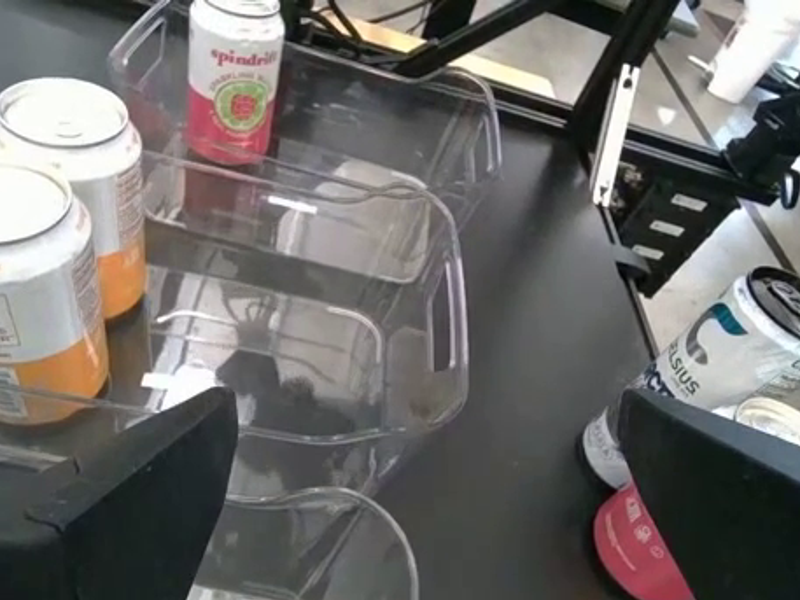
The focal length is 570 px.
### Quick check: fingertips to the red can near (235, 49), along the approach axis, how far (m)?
0.34 m

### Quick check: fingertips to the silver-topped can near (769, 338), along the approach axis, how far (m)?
0.15 m

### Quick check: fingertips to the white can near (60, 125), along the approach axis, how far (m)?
0.18 m

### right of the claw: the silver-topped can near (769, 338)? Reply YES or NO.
YES

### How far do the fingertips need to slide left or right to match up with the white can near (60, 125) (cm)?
left by 16 cm

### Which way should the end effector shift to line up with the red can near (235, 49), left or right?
left

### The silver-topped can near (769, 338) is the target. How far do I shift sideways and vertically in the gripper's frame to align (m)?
right by 0.17 m and down by 0.04 m

